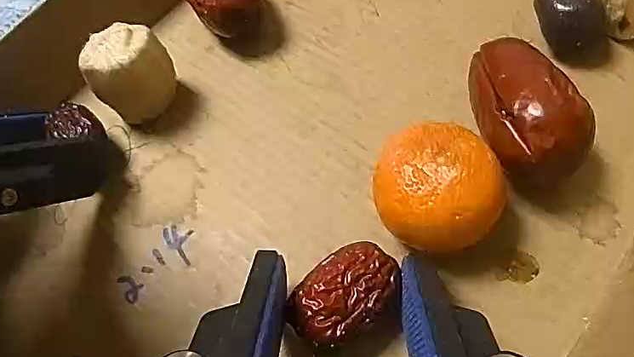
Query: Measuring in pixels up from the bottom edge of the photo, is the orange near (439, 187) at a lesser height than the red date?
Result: no
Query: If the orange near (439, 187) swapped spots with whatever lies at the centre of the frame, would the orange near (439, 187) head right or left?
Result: left
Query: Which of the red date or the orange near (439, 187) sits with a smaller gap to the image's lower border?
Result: the red date
